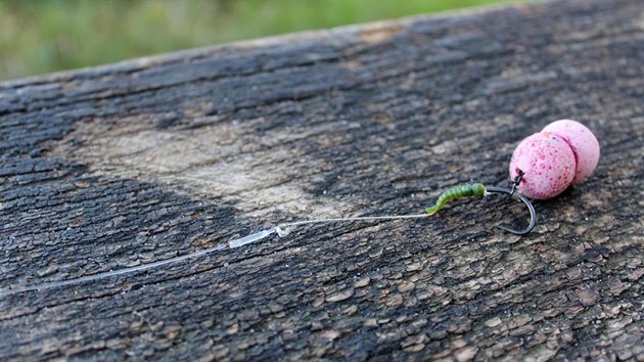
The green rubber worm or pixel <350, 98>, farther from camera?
Pixel <350, 98> is the farther one.
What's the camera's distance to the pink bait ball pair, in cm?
Somewhere near 22.7 centimetres.
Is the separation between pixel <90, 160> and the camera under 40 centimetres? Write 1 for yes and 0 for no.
1
